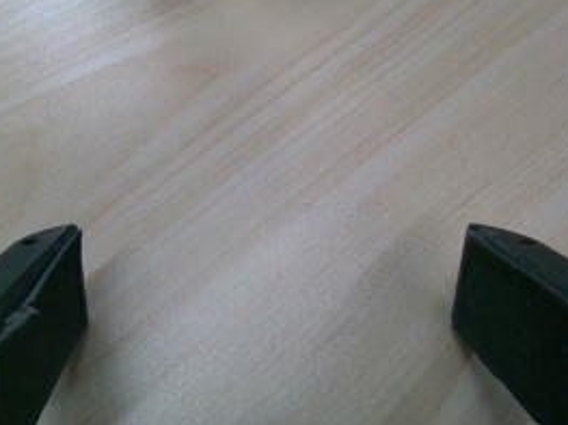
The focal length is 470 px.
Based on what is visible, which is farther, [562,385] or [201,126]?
[201,126]

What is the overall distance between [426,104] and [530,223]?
4.3cm

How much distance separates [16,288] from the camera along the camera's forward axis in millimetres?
65

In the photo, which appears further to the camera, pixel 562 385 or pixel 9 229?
pixel 9 229

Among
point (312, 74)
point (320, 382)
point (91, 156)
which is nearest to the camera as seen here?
point (320, 382)

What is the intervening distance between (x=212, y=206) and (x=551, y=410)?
77 millimetres

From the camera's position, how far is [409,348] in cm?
10.5

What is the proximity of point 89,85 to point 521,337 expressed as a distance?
12.1cm

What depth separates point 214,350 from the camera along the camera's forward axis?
0.324 ft

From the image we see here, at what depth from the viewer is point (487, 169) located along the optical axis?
0.132m

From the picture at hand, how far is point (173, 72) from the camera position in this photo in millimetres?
137

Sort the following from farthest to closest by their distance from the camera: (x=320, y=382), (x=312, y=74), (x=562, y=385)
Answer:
(x=312, y=74) > (x=320, y=382) > (x=562, y=385)

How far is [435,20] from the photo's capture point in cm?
16.0

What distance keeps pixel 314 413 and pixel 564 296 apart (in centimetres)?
5.0

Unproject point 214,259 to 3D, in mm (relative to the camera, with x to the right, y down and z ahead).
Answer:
(-16, 11, 109)

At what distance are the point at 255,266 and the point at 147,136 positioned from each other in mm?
47

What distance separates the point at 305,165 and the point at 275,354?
50 millimetres

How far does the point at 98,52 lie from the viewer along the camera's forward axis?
0.137 metres

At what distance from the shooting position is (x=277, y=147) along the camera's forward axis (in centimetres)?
12.7

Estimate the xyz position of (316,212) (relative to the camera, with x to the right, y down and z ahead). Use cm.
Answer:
(0.8, 0.0, 11.9)

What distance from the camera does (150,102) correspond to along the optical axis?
130 mm

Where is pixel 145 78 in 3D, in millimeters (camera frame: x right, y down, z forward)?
(-41, -39, 134)

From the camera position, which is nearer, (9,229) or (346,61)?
(9,229)
